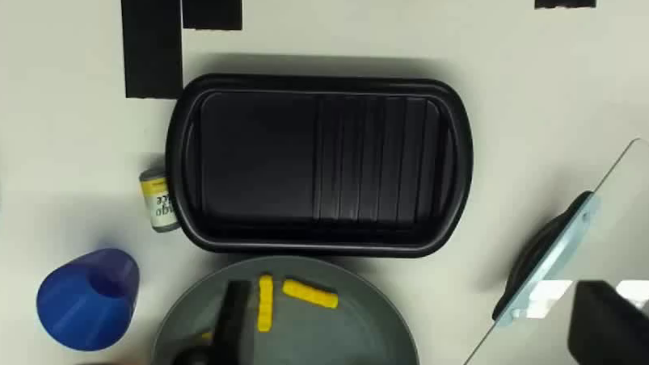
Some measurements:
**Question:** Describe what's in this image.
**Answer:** A top-down view of a white surface with a black rectangular tray, a small can, a blue cup, a round plate with yellow pieces on it, and a transparent panel on the right.

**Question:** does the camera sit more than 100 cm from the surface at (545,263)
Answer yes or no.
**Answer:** no

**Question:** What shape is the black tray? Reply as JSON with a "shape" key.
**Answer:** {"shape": "rectangle with rounded corners"}

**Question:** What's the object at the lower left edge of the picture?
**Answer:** It's a blue plastic cup lying on its side.

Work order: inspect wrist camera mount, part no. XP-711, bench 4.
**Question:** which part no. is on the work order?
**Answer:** XP-711

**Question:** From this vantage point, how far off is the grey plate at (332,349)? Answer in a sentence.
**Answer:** Its depth is about 57.2 cm.

